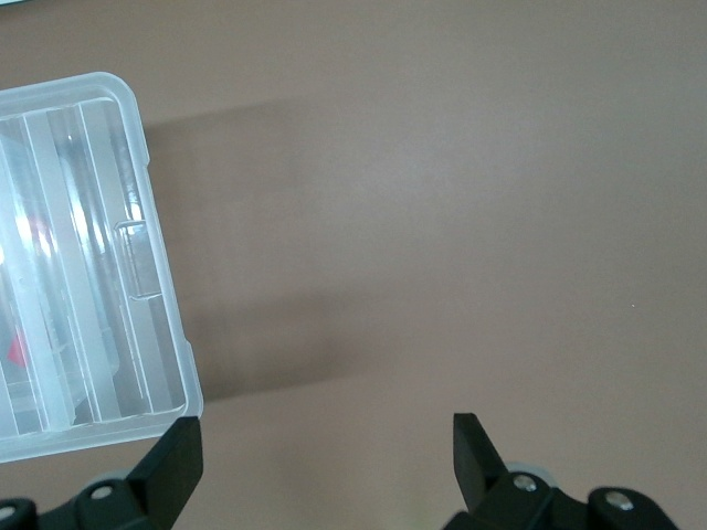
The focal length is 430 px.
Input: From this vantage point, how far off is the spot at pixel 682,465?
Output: 65.5 cm
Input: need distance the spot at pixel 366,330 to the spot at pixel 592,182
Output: 39.3 cm
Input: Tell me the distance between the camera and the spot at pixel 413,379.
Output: 64.8 cm
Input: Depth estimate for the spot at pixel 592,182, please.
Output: 61.3 cm
